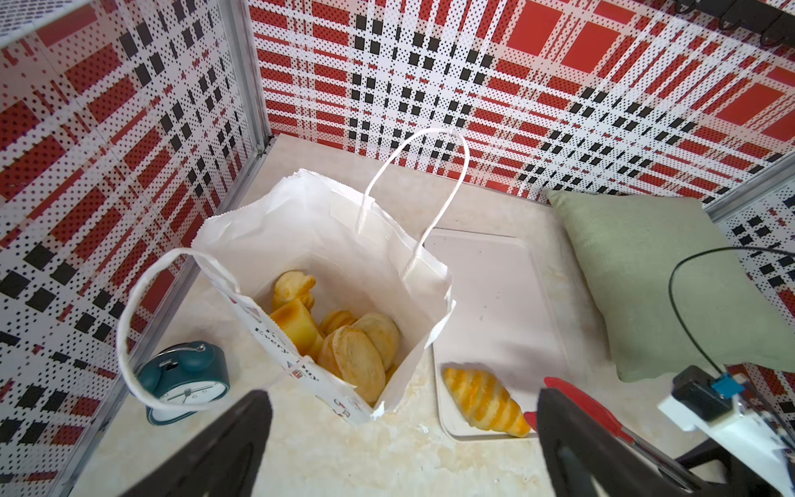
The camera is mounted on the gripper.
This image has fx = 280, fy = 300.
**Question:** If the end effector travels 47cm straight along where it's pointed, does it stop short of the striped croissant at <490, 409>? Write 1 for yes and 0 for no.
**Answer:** 0

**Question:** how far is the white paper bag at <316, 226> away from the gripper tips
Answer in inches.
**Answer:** 11.4in

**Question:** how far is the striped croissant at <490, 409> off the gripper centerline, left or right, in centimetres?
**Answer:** 13.3cm right

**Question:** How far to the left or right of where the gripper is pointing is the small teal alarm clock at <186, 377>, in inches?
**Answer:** 10.1in left

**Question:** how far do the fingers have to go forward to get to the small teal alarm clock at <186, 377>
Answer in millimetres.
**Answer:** 167mm

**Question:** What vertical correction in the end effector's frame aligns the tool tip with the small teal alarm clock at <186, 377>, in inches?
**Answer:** 7.6in down

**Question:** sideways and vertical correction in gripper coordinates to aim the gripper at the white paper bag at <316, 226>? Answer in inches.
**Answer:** 4.3in left and 2.0in down

